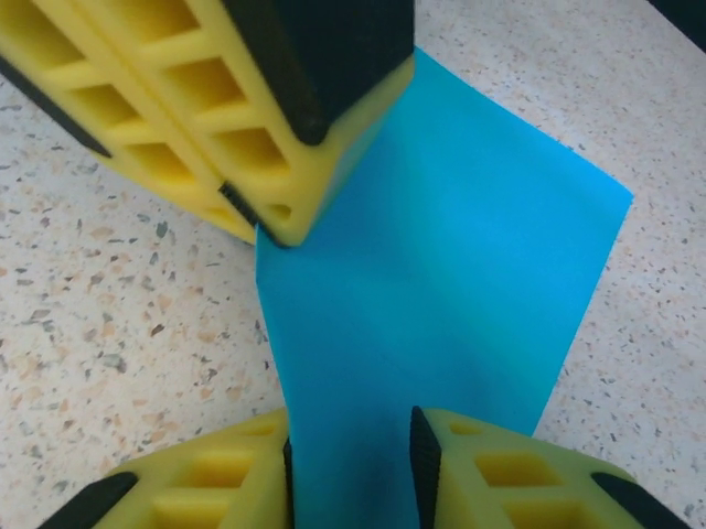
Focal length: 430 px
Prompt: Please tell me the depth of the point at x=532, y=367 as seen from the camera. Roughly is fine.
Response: 0.13 metres

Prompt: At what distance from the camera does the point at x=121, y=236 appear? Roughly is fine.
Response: 0.12 metres

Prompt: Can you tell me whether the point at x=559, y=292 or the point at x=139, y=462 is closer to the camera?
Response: the point at x=139, y=462

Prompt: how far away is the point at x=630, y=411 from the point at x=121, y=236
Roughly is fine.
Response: 0.18 metres

